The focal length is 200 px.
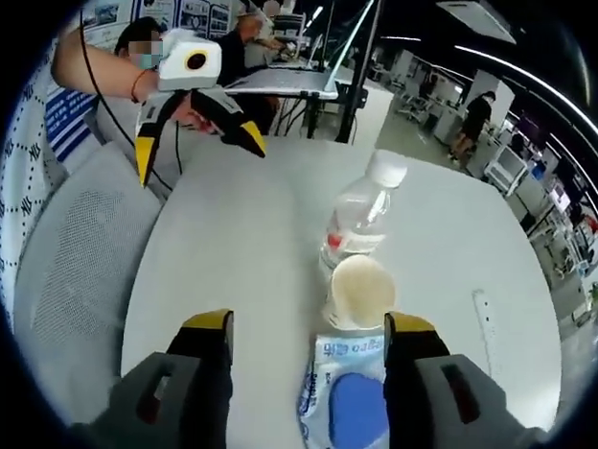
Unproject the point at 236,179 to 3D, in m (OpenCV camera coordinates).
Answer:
(-0.122, -0.086, 0.374)

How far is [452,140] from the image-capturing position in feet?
8.803

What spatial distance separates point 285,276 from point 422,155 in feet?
9.623

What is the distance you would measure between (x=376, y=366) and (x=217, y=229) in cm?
29.2

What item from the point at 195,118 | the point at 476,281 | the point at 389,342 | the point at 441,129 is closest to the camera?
the point at 389,342

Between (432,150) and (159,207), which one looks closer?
(159,207)

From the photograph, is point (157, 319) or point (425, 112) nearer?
point (157, 319)

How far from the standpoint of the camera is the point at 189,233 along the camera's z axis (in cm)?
28.4

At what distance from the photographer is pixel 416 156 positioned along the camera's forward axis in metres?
2.298

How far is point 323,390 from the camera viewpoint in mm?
166

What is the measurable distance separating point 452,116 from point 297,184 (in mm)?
4109

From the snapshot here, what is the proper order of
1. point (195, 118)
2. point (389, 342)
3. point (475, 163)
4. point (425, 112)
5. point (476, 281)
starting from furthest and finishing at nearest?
point (425, 112) > point (475, 163) > point (476, 281) > point (195, 118) > point (389, 342)

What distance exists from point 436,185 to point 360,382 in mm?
526

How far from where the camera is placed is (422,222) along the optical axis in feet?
1.192

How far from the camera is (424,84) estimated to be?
3304mm

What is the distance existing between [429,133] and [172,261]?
4518 millimetres

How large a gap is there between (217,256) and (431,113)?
485.4 cm

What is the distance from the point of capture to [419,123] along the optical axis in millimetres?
3541

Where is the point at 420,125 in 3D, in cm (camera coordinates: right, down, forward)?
(262.7, -218.7, 345.6)

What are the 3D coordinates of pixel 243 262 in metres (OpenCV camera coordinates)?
(-0.076, 0.052, 0.268)

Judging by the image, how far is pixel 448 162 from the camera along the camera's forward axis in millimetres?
2475

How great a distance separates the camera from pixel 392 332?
3.16 inches

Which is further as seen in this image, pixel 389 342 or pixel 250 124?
pixel 250 124
